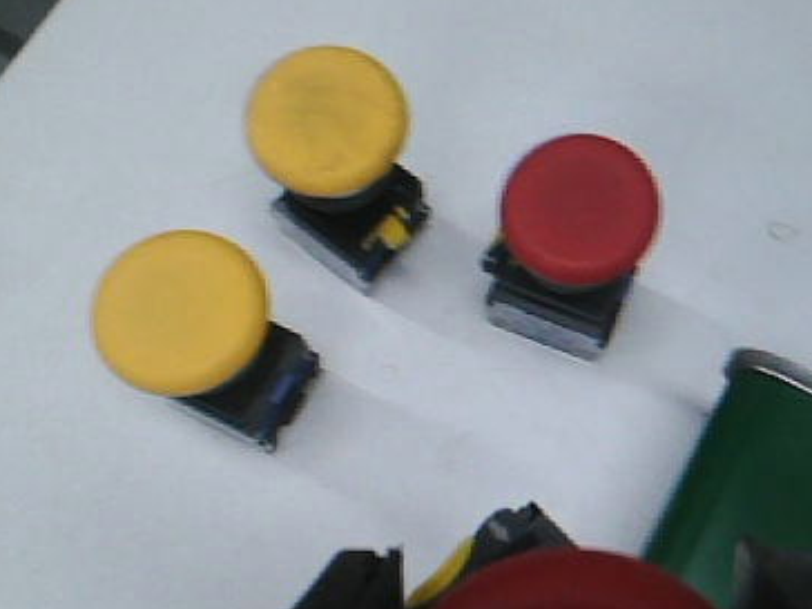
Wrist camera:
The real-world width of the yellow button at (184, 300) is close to 4cm.
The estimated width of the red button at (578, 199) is 4cm.
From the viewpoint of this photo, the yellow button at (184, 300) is 24cm away.
